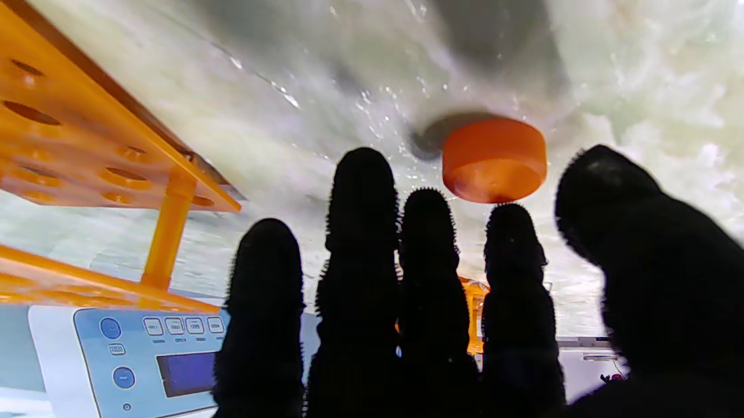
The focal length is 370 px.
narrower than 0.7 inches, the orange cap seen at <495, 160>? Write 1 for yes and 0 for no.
0

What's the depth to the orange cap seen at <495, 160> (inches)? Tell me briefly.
Looks like 4.3 inches.

